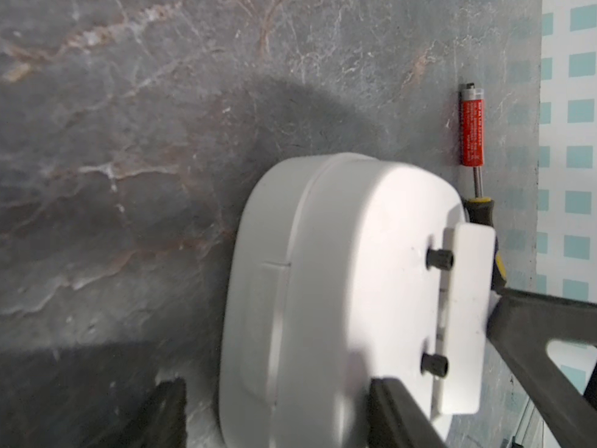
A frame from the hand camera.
Prompt: From the camera's point of view, which is nearer: the spot at pixel 344,215 or the spot at pixel 569,84?
Response: The spot at pixel 344,215

Prompt: From the camera's point of view, which is nearer: the spot at pixel 381,416 or the spot at pixel 389,295?
Response: The spot at pixel 381,416

Prompt: What depth would a depth sensor at the camera report for the spot at pixel 302,336? Write numbers in words.
Response: Ten centimetres

Prompt: What's the depth of the spot at pixel 207,428 in this frame? Write numbers in words.
Response: Twelve centimetres

Prompt: What is the depth value of the spot at pixel 328,392? Write numbers in words.
Response: Ten centimetres

Prompt: How distant is the spot at pixel 302,336 from the spot at pixel 569,84? Write numbers in words.
Response: Sixty-four centimetres

